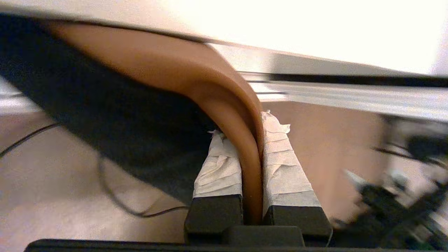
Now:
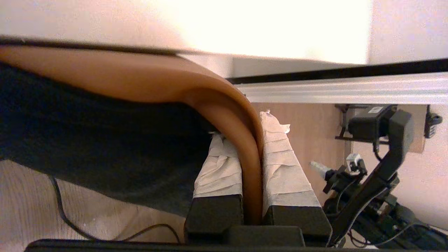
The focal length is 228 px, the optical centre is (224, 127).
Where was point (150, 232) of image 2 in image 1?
[174, 212]
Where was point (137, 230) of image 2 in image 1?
[164, 208]
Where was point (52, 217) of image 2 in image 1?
[93, 183]
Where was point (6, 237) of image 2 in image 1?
[57, 193]
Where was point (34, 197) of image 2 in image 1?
[81, 163]
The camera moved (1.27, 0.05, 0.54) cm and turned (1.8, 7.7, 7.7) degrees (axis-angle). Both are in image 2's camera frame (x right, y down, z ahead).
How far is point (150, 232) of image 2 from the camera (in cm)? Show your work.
Same point in image 1: (174, 212)
Lens distortion: small
With the camera's turn undone = (174, 212) rotated by (-1.8, -7.7, -7.7) degrees = (153, 232)
Shift in x = 153 - 150 = 3 px, too small to triangulate
Depth by eye ≈ 74.0 cm
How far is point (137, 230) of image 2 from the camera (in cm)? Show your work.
Same point in image 1: (164, 208)
Lens distortion: small
With the camera's turn undone = (164, 208) rotated by (-1.8, -7.7, -7.7) degrees = (142, 230)
Shift in x = 142 - 137 = 5 px, too small to triangulate
Depth by eye ≈ 70.9 cm
